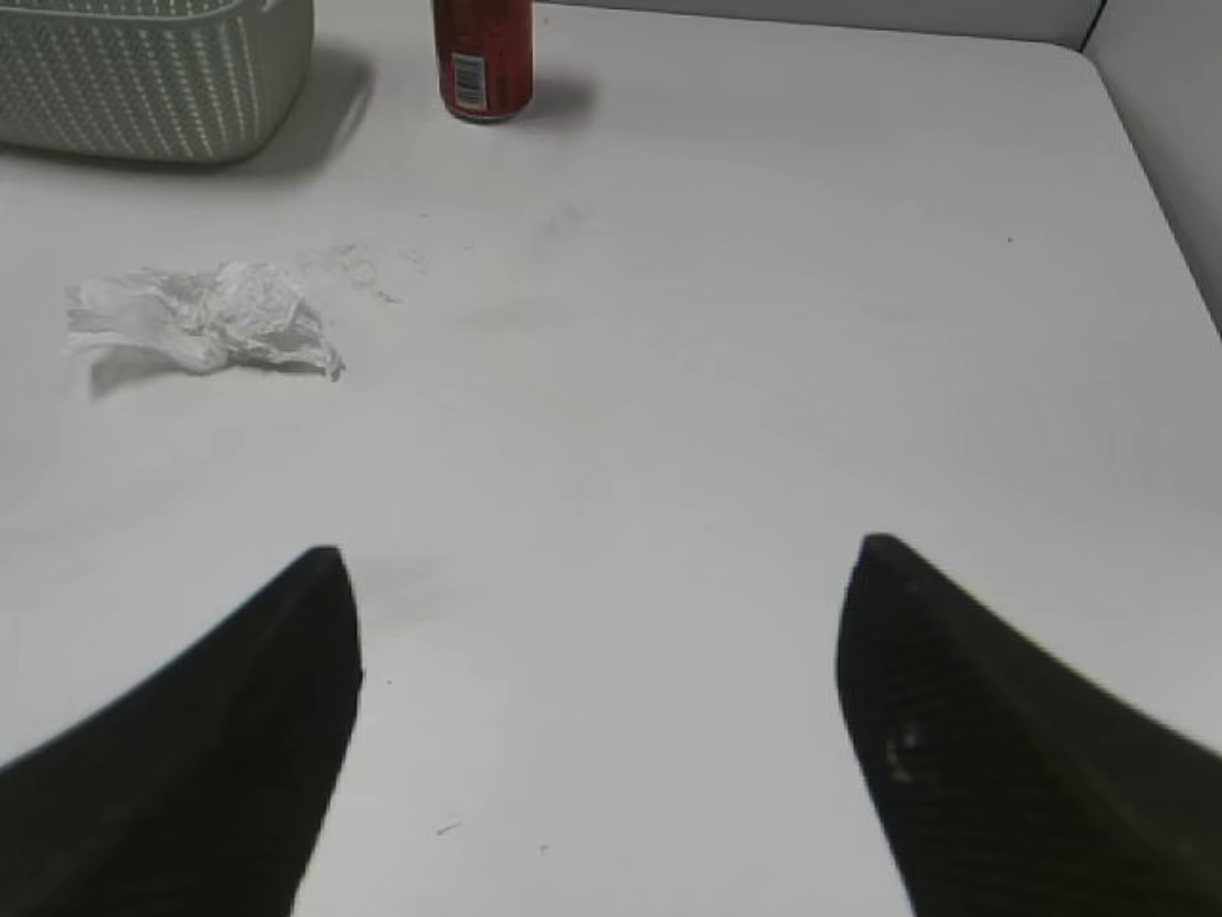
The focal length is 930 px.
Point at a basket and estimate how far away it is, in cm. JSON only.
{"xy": [159, 81], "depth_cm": 45.1}
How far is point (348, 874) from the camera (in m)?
0.283
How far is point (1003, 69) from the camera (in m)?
0.594
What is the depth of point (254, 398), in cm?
40.3
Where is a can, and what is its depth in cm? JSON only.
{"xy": [485, 37], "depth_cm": 49.7}
